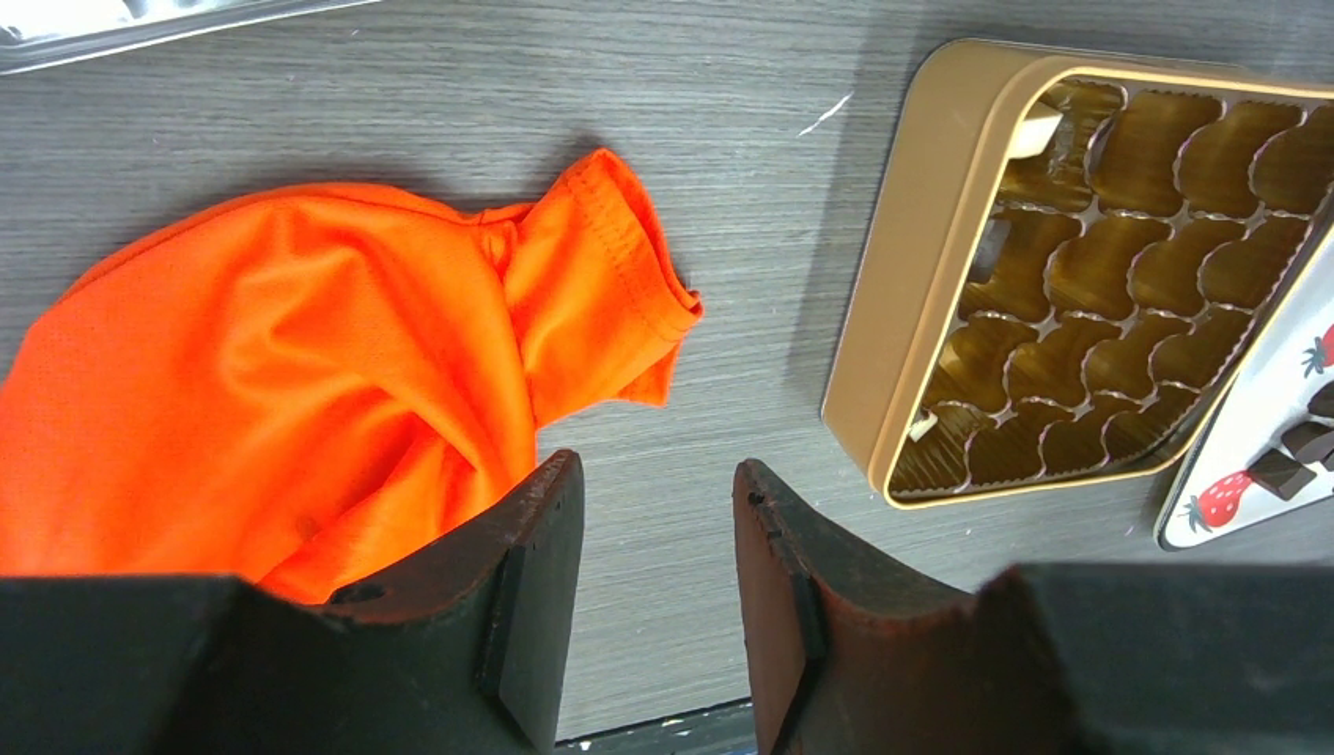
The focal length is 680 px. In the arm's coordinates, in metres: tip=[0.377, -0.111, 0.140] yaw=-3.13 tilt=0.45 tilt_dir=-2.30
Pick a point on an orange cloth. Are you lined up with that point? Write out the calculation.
Orange cloth: pixel (285, 389)
Where the gripper would land: (565, 285)
Gap right in the picture ≈ -0.095 m
Gap up in the picture ≈ -0.026 m
Picture right, in the arm's axes = (cos(yaw), sin(yaw)) = (cos(-3.13), sin(-3.13)) = (-1.000, -0.012)
Picture up, in the arm's axes = (-sin(yaw), cos(yaw)) = (0.012, -1.000)
Move = gap right · picture right + gap up · picture up = -0.095 · (-1.000, -0.012) + (-0.026) · (0.012, -1.000) = (0.095, 0.027) m
Target = tip + move = (0.377, -0.111) + (0.095, 0.027) = (0.472, -0.084) m
Distance to move = √(0.095² + 0.027²) = 0.099 m
Lined up (within 0.02 m)? 0.099 ≥ 0.02, so no
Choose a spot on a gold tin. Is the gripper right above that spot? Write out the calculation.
Gold tin: pixel (1123, 326)
Where the gripper would land: (565, 285)
Gap right in the picture ≈ 0.216 m
Gap up in the picture ≈ -0.030 m
Picture right, in the arm's axes = (cos(yaw), sin(yaw)) = (cos(-3.13), sin(-3.13)) = (-1.000, -0.012)
Picture up, in the arm's axes = (-sin(yaw), cos(yaw)) = (0.012, -1.000)
Move = gap right · picture right + gap up · picture up = 0.216 · (-1.000, -0.012) + (-0.030) · (0.012, -1.000) = (-0.216, 0.027) m
Target = tip + move = (0.377, -0.111) + (-0.216, 0.027) = (0.161, -0.084) m
Distance to move = √((-0.216)² + 0.027²) = 0.218 m
Lined up (within 0.02 m)? 0.218 ≥ 0.02, so no
